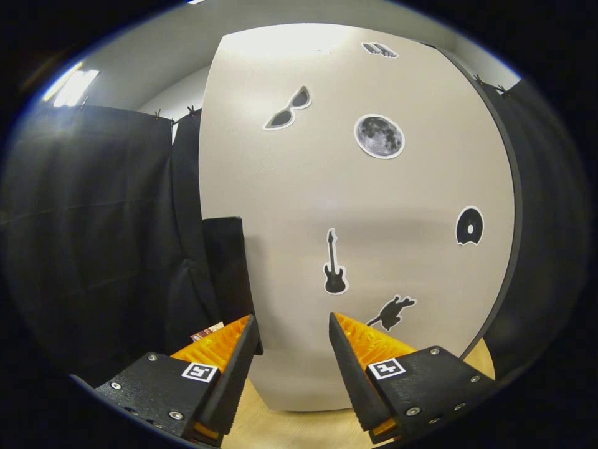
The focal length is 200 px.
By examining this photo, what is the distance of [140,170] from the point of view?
2.273 ft

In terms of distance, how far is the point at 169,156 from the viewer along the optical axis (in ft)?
2.756

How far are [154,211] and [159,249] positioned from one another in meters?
0.204

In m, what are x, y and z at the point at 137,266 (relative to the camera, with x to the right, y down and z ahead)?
(-0.703, 0.201, 0.666)

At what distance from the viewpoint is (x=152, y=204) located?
2.498 ft

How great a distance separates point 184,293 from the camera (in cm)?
82.0

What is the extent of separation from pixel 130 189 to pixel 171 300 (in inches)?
24.93

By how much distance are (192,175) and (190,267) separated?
0.490 metres

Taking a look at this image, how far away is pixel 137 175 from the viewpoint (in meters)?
0.682

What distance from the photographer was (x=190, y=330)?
77.9 cm

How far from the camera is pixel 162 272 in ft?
2.574

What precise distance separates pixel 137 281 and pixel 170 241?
0.277 meters

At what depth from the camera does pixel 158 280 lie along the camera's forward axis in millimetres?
759

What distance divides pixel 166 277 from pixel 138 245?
0.224m

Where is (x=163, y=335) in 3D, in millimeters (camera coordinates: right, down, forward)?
(-681, 635, 707)

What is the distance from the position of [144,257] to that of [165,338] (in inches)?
19.67

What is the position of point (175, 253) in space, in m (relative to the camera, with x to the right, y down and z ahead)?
(-0.584, 0.152, 0.831)

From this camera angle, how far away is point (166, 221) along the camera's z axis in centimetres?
80.9
